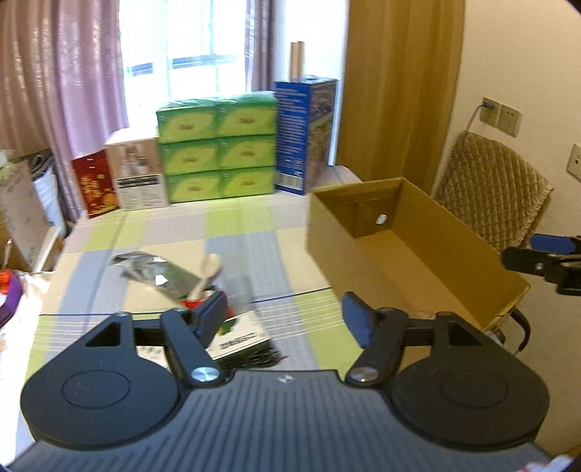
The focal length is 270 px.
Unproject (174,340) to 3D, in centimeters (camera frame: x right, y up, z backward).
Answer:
(-3.5, -3.4, -7.6)

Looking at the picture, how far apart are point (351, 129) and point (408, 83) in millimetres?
269

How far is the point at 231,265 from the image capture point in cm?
48.9

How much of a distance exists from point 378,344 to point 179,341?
0.202 feet

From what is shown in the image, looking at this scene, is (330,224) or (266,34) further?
(266,34)

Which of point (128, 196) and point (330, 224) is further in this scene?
point (128, 196)

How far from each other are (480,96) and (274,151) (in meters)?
0.783

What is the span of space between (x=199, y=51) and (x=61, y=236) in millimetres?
1378

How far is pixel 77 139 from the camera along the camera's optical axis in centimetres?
116.8

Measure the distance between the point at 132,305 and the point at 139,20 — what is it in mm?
1638

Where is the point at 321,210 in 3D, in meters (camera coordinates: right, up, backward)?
(0.058, 0.033, -0.424)

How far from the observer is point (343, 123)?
76.7 centimetres

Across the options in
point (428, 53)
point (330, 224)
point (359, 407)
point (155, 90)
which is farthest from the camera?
point (155, 90)

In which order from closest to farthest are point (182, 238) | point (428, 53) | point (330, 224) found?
1. point (330, 224)
2. point (182, 238)
3. point (428, 53)

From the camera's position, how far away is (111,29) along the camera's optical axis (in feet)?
2.938

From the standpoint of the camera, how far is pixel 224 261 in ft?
1.618

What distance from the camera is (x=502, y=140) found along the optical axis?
0.657m

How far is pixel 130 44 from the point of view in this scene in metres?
1.103

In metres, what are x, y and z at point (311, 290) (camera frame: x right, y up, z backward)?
(0.045, -0.100, -0.449)

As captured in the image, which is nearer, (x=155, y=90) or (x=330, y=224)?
(x=330, y=224)

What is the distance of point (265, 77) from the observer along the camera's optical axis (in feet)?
4.338

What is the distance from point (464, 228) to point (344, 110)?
0.517 m

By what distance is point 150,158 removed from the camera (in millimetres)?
546
